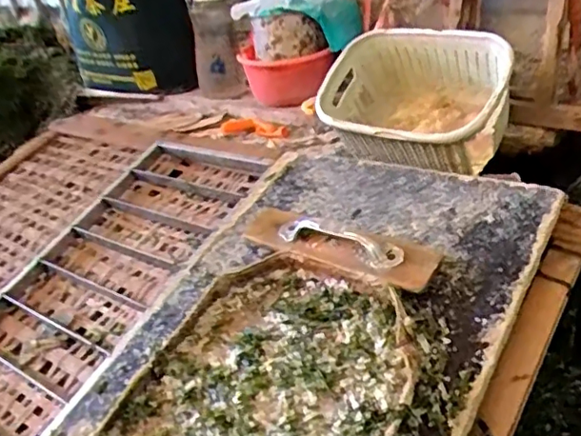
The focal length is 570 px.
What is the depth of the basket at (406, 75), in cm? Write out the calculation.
Opposite edges: (314, 101), (509, 101)
Physical size ≈ 26.8 cm
Apparent size = 509 - 314 = 195 px
Depth = focal length * physical size / apparent size = 570 * 26.8 / 195 = 78.3 cm
